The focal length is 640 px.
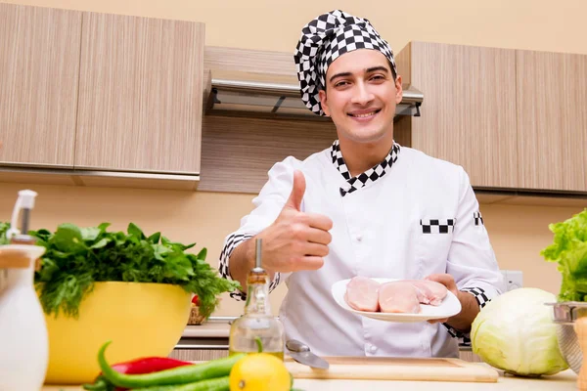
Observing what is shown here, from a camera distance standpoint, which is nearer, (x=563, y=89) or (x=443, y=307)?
(x=443, y=307)

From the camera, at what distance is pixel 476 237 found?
5.37 feet

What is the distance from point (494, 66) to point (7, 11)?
2.13 meters

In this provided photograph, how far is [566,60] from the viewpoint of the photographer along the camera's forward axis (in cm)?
305

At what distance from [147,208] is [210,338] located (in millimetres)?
824

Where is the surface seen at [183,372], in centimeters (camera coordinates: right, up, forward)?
(-12, -20, 71)

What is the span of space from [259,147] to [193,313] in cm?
89

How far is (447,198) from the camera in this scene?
5.50 feet

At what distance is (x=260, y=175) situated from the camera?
9.98ft

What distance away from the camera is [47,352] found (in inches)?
26.5

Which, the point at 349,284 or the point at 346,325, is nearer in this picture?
the point at 349,284

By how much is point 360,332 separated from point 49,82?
70.3 inches

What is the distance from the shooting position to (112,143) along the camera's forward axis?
8.69ft

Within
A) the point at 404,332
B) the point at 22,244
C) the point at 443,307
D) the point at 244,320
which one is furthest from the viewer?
the point at 404,332

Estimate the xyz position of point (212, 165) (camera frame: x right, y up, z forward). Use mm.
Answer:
(-374, 138, 2990)

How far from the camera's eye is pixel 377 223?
1.65m

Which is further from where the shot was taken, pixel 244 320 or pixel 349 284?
pixel 349 284

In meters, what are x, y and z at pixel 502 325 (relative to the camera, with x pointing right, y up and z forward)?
(0.34, -0.21, 1.04)

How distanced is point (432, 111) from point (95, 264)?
230 cm

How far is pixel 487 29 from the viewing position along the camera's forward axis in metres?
3.35

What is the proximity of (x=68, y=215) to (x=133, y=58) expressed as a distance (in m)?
0.77

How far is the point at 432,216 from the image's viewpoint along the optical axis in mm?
1653

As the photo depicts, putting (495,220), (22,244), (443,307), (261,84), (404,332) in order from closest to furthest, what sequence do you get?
(22,244), (443,307), (404,332), (261,84), (495,220)
